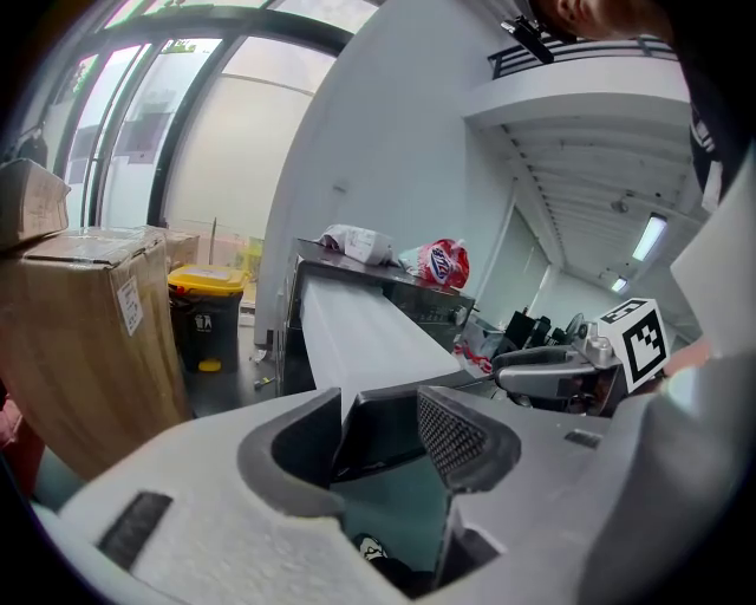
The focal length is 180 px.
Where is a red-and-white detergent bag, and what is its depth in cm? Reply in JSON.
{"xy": [442, 261], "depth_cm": 63.2}
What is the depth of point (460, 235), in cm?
162.5
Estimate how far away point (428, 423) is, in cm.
9.4
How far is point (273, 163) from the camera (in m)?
0.965
